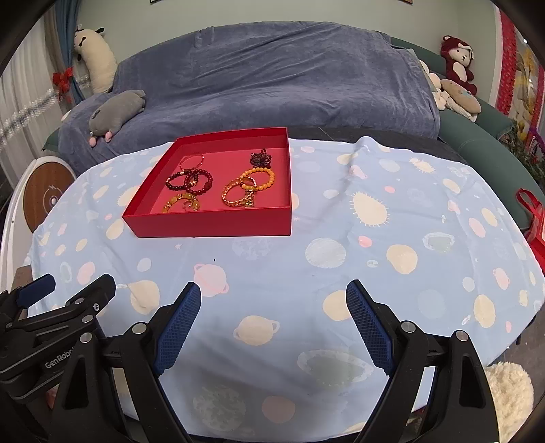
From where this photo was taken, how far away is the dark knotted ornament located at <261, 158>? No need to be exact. Roughly 15 in.
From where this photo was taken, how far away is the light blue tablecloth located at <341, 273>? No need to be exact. Roughly 9 in.
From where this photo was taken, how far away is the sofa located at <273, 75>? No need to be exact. Roughly 38 in.
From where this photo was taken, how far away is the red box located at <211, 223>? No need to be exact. Roughly 10 in.
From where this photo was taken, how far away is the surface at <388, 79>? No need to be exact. Roughly 35 in.
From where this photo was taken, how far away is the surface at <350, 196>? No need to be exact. Roughly 12 in.
